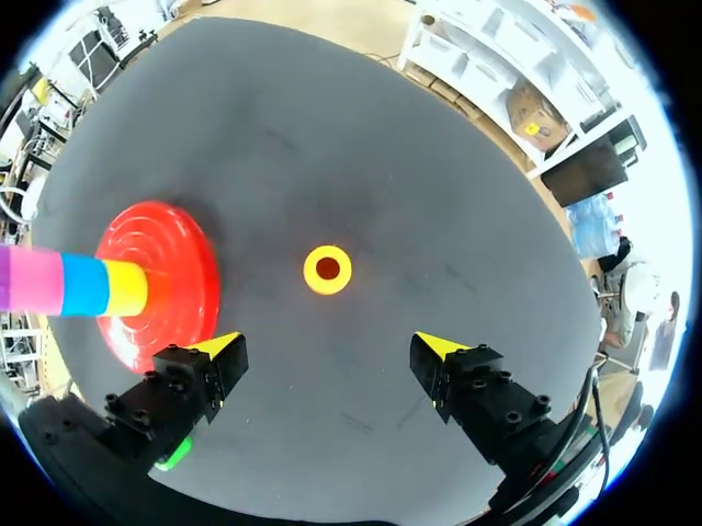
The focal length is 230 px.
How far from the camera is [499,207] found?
0.199m

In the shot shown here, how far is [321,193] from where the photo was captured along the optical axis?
191 millimetres

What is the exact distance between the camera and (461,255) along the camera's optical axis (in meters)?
0.190

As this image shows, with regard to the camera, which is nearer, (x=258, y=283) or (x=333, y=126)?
(x=258, y=283)

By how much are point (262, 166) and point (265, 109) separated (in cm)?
7.4

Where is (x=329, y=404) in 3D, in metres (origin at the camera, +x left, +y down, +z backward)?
(0.006, 0.127, -0.169)

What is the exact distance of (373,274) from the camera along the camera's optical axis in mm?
185

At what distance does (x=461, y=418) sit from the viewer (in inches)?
2.40

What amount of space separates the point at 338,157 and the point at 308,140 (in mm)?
33

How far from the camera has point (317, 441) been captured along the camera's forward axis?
162 millimetres

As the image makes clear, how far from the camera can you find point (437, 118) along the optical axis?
0.683 feet

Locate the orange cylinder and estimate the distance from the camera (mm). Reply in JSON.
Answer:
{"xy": [327, 270], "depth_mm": 135}

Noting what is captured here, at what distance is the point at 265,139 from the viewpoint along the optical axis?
195 mm

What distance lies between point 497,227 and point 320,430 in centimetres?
25.9

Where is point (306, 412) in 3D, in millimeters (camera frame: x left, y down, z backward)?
(26, 135, -166)

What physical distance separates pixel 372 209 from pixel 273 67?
22.5cm
